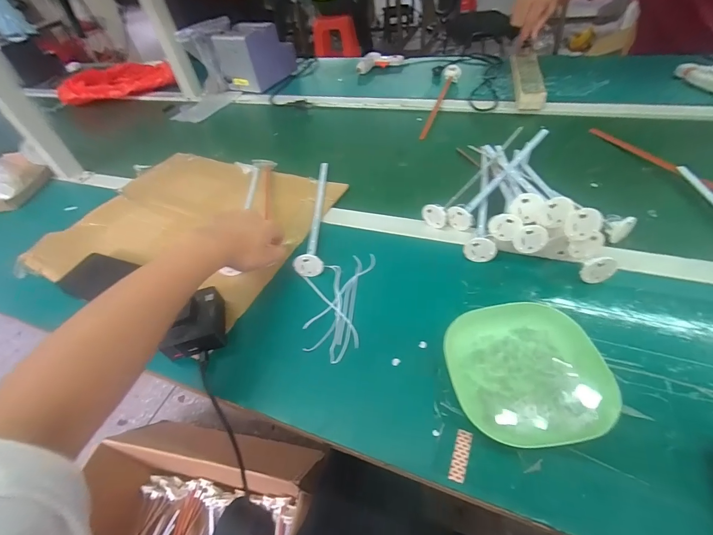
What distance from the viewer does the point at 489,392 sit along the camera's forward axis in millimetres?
347

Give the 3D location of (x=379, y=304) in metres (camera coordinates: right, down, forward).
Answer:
(0.029, 0.047, 0.444)

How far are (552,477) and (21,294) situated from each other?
1.207m

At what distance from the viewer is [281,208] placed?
58.4 cm

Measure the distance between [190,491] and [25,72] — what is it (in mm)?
1691

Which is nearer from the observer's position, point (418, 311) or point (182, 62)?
point (418, 311)

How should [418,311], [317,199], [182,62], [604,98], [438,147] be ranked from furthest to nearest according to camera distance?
[182,62] > [604,98] > [438,147] > [317,199] > [418,311]

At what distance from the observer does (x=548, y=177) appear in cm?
59.3

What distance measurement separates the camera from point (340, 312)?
1.452 feet

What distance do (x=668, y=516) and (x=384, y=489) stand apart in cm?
40.6

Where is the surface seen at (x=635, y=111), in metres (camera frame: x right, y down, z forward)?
(0.538, -0.301, 0.667)

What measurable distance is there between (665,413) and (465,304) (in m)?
0.205

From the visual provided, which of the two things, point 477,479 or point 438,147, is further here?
point 438,147

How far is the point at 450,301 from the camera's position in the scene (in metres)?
0.435

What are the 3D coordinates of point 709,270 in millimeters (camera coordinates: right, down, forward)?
(411, 3, 404)

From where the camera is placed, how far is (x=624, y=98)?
2.557ft

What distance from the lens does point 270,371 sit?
40.6cm

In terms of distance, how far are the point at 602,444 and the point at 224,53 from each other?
1.167 metres

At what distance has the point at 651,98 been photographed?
76.1 cm

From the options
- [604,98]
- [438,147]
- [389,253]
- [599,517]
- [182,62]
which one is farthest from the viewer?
[182,62]

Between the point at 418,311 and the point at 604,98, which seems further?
the point at 604,98

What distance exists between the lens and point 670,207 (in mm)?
500

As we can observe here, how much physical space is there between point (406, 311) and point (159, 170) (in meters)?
0.628
